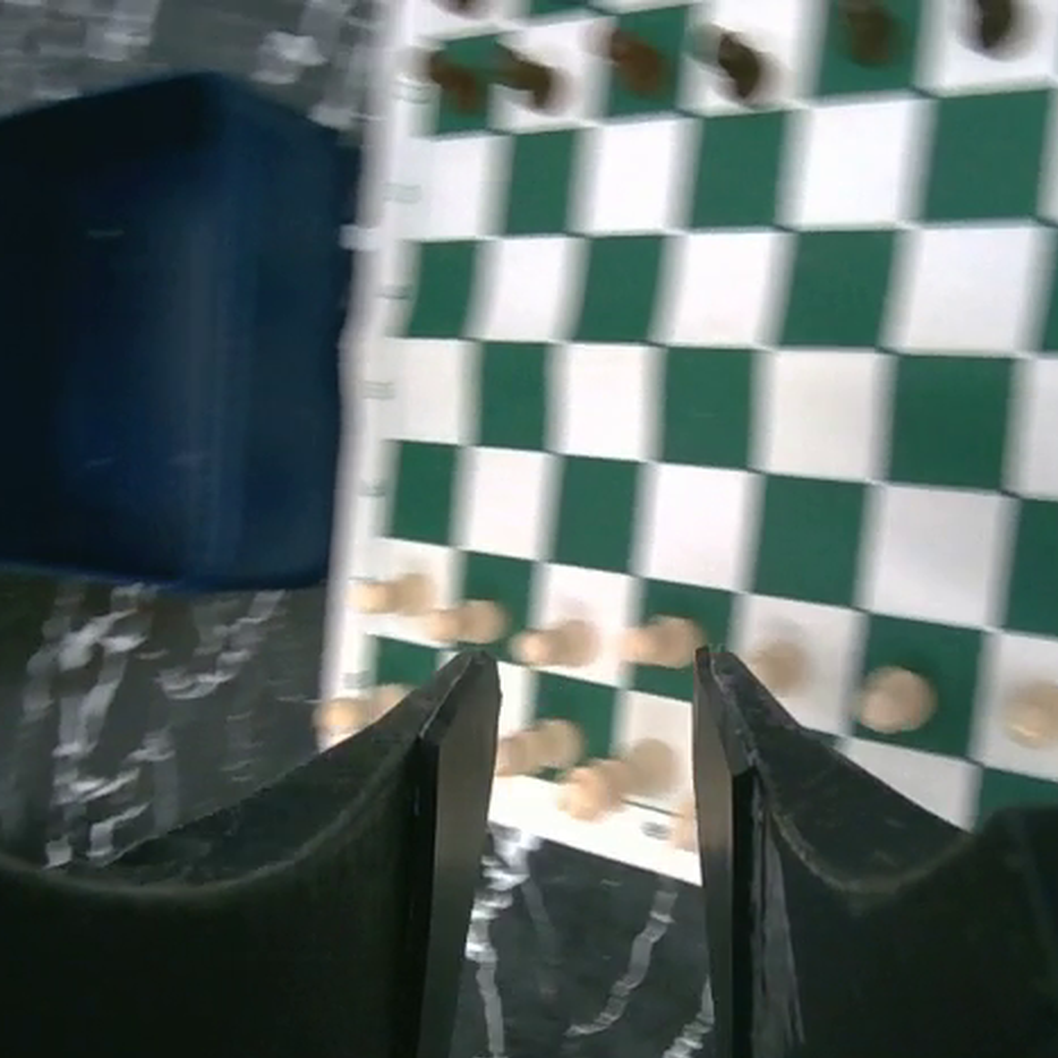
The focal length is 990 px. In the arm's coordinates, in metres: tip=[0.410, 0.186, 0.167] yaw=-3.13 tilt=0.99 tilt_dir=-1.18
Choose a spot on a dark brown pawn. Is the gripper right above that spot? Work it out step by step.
Dark brown pawn: pixel (529, 78)
Where the gripper would land: (864, 621)
Error right in the image ≈ -0.109 m
Error up in the image ≈ 0.180 m
Image right, in the arm's axes = (cos(yaw), sin(yaw)) = (cos(-3.13), sin(-3.13)) = (-1.000, -0.012)
Image up, in the arm's axes = (-sin(yaw), cos(yaw)) = (0.012, -1.000)
Move = error right * image right + error up * image up = -0.109 * (-1.000, -0.012) + 0.180 * (0.012, -1.000) = (0.111, -0.179) m
Goal = tip + move = (0.410, 0.186) + (0.111, -0.179) = (0.521, 0.007) m
Length of the move = sqrt(0.111^2 + (-0.179)^2) = 0.211 m
Lined up (within 0.02 m)? 0.211 >= 0.02, so no
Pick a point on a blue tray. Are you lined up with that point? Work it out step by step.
Blue tray: pixel (134, 402)
Where the gripper would land: (864, 621)
Error right in the image ≈ -0.332 m
Error up in the image ≈ 0.091 m
Image right, in the arm's axes = (cos(yaw), sin(yaw)) = (cos(-3.13), sin(-3.13)) = (-1.000, -0.012)
Image up, in the arm's axes = (-sin(yaw), cos(yaw)) = (0.012, -1.000)
Move = error right * image right + error up * image up = -0.332 * (-1.000, -0.012) + 0.091 * (0.012, -1.000) = (0.333, -0.087) m
Goal = tip + move = (0.410, 0.186) + (0.333, -0.087) = (0.743, 0.099) m
Length of the move = sqrt(0.333^2 + (-0.087)^2) = 0.344 m
Lined up (within 0.02 m)? 0.344 >= 0.02, so no
